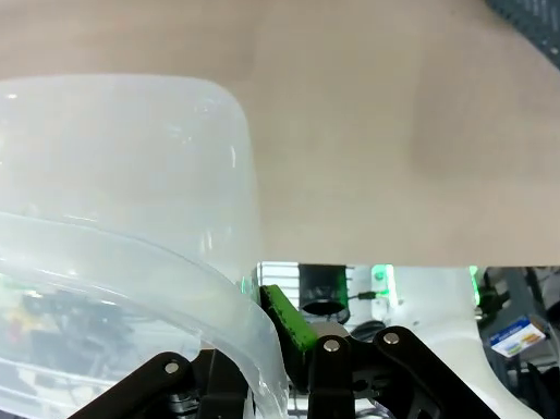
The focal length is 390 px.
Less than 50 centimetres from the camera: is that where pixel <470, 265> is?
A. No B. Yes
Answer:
B
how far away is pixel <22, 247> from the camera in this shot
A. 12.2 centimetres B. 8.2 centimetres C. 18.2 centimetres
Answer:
B
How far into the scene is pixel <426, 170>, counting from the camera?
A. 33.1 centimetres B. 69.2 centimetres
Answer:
A
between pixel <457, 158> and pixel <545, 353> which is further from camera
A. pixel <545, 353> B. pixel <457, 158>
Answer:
A
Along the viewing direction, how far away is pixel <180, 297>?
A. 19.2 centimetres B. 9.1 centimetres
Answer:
B
